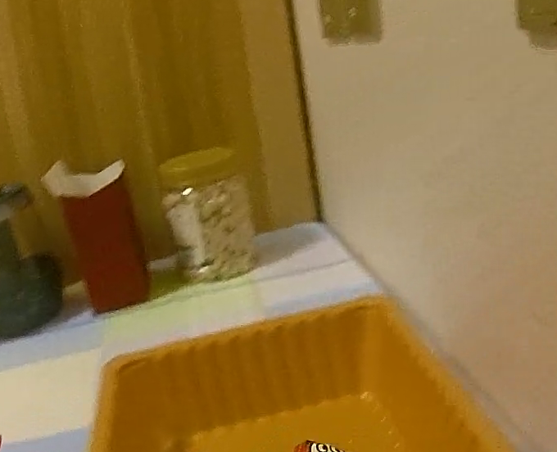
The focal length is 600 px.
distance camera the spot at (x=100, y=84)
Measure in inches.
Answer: 29.3
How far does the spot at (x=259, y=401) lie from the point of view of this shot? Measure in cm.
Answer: 43.4
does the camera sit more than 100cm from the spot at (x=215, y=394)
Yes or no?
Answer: No.
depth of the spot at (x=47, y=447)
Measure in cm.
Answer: 45.2
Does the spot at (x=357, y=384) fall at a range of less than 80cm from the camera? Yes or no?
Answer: Yes.
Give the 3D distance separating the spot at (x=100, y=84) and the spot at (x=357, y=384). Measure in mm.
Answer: 512
